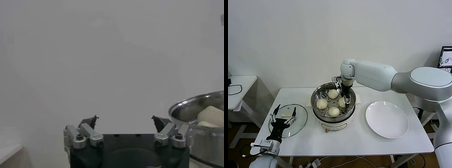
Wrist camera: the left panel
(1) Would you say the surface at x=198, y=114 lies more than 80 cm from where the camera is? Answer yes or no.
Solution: No.
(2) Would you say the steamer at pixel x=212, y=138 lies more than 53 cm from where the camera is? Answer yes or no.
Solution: No.
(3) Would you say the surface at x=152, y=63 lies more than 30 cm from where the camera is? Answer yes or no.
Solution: Yes.
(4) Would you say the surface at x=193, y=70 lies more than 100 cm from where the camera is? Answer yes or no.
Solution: No.
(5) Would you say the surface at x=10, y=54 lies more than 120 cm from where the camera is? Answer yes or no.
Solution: No.
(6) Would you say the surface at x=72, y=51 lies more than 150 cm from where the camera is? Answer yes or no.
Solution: No.
